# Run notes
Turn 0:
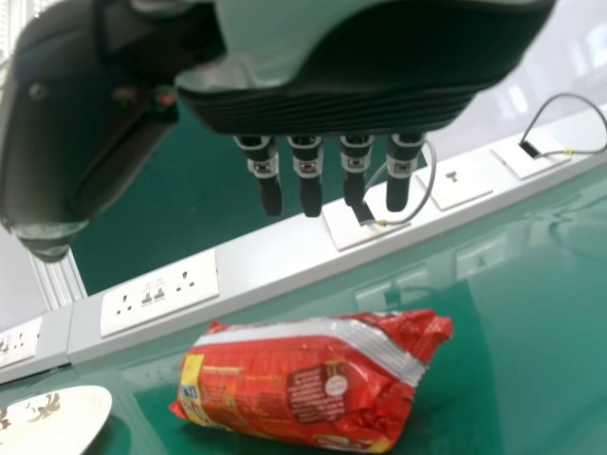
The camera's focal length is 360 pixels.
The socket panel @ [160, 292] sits 488 mm from the camera.
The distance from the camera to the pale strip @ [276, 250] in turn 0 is 503 mm.
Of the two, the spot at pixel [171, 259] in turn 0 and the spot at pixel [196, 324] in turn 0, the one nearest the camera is the spot at pixel [196, 324] in turn 0.
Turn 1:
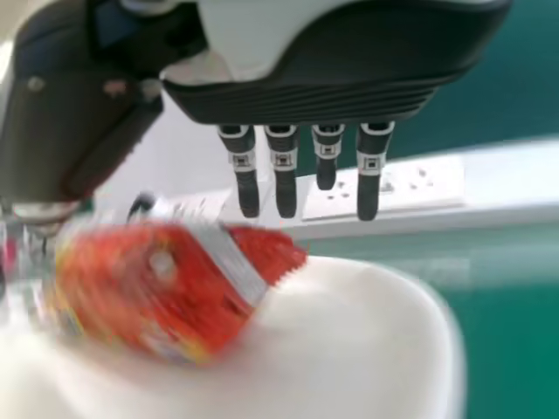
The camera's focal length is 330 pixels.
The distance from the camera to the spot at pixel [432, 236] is 342 mm.
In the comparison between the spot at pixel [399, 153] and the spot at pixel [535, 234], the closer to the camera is the spot at pixel [535, 234].
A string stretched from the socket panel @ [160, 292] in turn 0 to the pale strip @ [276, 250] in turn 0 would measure 185 mm.
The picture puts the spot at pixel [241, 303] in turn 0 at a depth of 469 mm.
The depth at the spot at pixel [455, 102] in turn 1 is 415 mm.
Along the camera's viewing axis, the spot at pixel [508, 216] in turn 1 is 311 mm out.
